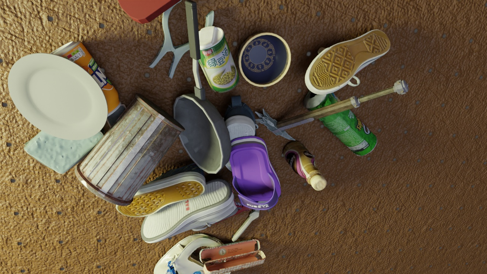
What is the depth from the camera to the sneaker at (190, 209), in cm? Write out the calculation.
Edge pixels: (141, 237), (232, 192)
Actual size across the line of sight ≈ 25.6 cm
Apparent size = √((232 − 141)² + (237 − 192)²) = 102 px
Focal length ≈ 350 px
Depth = focal length × actual size ÷ apparent size = 350 × 25.6 ÷ 102 = 87.8 cm
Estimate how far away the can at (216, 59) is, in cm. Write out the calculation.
Edge pixels: (204, 27), (227, 91)
Actual size across the line of sight ≈ 13.8 cm
Apparent size = √((227 − 204)² + (91 − 27)²) = 68 px
Depth = focal length × actual size ÷ apparent size = 350 × 13.8 ÷ 68 = 71.0 cm
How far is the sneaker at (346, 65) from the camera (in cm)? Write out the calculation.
Edge pixels: (304, 79), (390, 47)
Actual size across the line of sight ≈ 20.6 cm
Apparent size = √((390 − 304)² + (79 − 47)²) = 92 px
Depth = focal length × actual size ÷ apparent size = 350 × 20.6 ÷ 92 = 78.4 cm
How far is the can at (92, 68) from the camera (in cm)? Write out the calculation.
Edge pixels: (63, 44), (119, 105)
Actual size across the line of sight ≈ 15.8 cm
Apparent size = √((119 − 63)² + (105 − 44)²) = 83 px
Depth = focal length × actual size ÷ apparent size = 350 × 15.8 ÷ 83 = 66.6 cm
